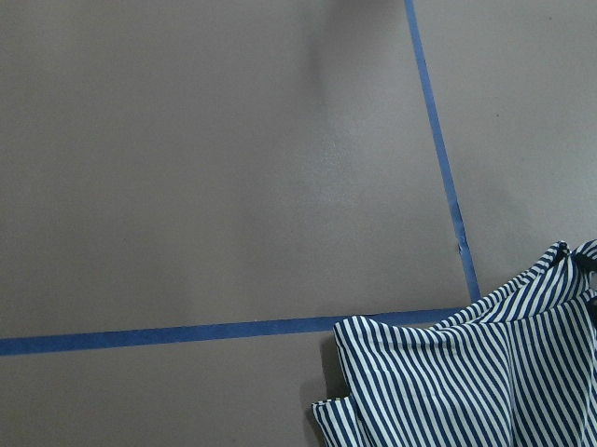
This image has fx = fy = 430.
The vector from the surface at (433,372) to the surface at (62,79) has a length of 14 inches.
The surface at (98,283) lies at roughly 11 inches from the camera.
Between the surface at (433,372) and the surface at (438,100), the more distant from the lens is the surface at (438,100).
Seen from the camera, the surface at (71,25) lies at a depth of 13 inches.
